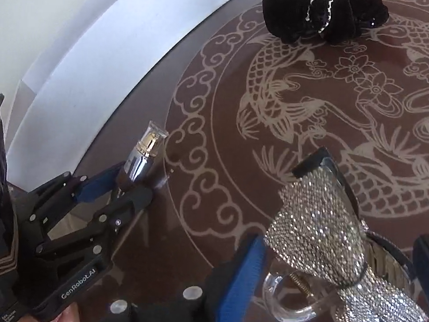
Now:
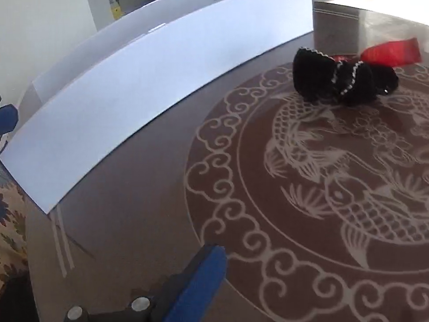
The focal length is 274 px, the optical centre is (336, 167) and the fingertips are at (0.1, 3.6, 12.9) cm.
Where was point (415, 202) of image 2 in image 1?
[400, 164]
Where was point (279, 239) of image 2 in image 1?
[250, 212]
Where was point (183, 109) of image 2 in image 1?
[162, 69]
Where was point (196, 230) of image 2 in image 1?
[176, 206]
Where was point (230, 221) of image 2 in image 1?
[205, 194]
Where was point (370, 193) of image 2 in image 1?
[349, 154]
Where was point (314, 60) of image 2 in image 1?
out of view
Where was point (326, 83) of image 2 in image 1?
[301, 21]
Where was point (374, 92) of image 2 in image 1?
[357, 26]
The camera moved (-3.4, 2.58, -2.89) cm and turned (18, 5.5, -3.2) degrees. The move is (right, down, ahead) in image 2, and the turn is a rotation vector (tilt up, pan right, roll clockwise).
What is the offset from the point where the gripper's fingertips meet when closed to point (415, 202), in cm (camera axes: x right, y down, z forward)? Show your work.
In image 1: (400, 164)
Lens distortion: small
Corrected for the turn = (400, 164) rotated by (-18, -5.5, 3.2) degrees = (373, 255)
Shift in y = 255 - 202 = 53 px
Pixels from centre = 255 - 167 = 88 px
Depth = (focal length * move down - pixels from centre * move ahead) / shift = (274 * 2.58 - 88 * (-2.89)) / 53 = (706.92 - (-254.32)) / 53 = 961.24 / 53 = 18.1 cm
Right of the camera ≈ 5.4 cm
Down from the camera ≈ 2.4 cm
Offset = (right, down, depth) - fingertips = (5.4, 2.4, 18.1) - (0.1, 3.6, 12.9) = (5.3, -1.2, 5.2) cm
Between the fingers? no
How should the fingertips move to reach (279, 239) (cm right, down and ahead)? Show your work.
In image 1: (250, 212)
Lens distortion: small
Corrected for the turn = (250, 212) rotated by (-18, -5.5, 3.2) degrees = (203, 306)
Shift in x = 203 - 279 = -76 px
Pixels from centre = 203 - 336 = -133 px
Depth = (focal length * move right - pixels from centre * move ahead) / shift = (274 * (-3.4) - (-133) * (-2.89)) / (-76) = (-931.6 - 384.37) / (-76) = -1315.97 / (-76) = 17.3 cm
Right of the camera ≈ -3.8 cm
Down from the camera ≈ 4.8 cm
Offset = (right, down, depth) - fingertips = (-3.8, 4.8, 17.3) - (0.1, 3.6, 12.9) = (-3.9, 1.2, 4.4) cm
Between the fingers? no
